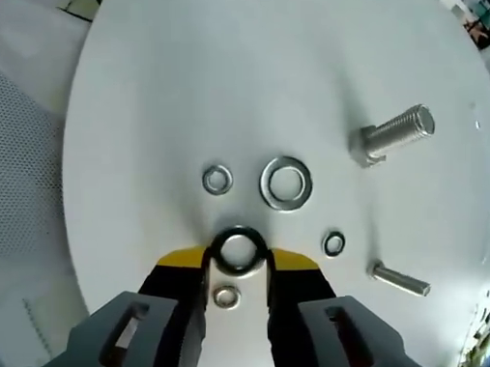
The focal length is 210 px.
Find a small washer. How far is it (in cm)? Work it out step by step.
Position in the image: (217, 180)
Edges: (217, 164), (217, 195)
Apparent size = 195 − 164 = 31 px
Real size ≈ 1.9 cm
Distance from the camera = focal length × real size ÷ apparent size = 210 × 1.9 ÷ 31 = 12.9 cm
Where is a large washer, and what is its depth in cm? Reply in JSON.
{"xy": [286, 182], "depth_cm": 12.5}
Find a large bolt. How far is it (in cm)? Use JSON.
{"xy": [392, 134], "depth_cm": 8.8}
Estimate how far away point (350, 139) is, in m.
0.130
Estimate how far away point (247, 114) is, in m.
0.134
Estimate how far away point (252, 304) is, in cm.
11.1
